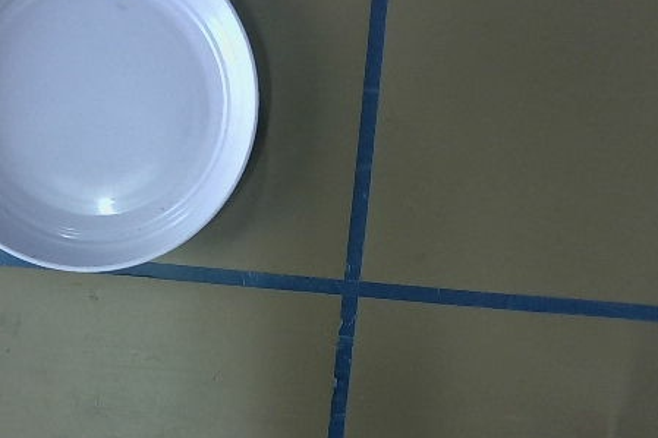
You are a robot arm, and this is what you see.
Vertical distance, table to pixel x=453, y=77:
0 mm
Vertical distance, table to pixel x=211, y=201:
17 mm
